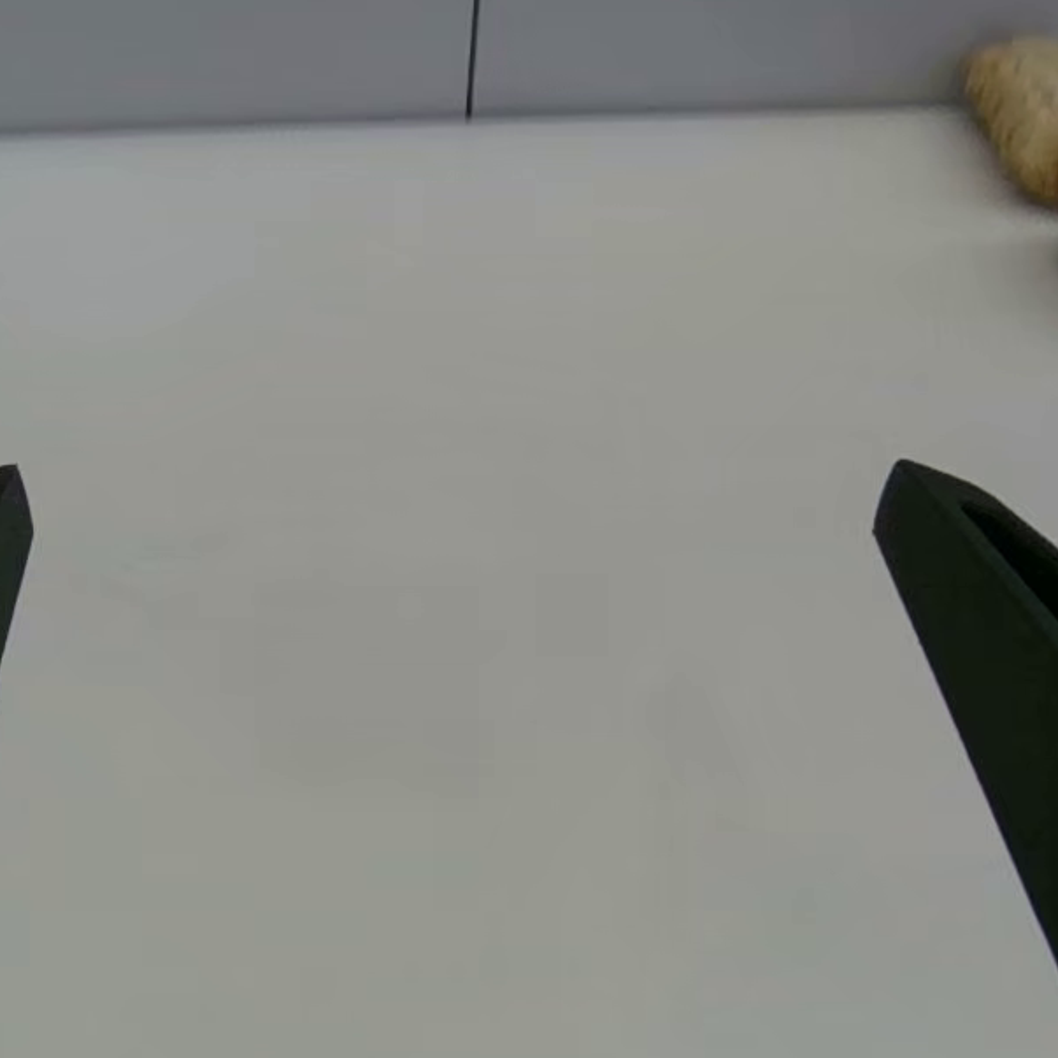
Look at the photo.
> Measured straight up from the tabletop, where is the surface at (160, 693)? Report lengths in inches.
roughly 0.0 inches
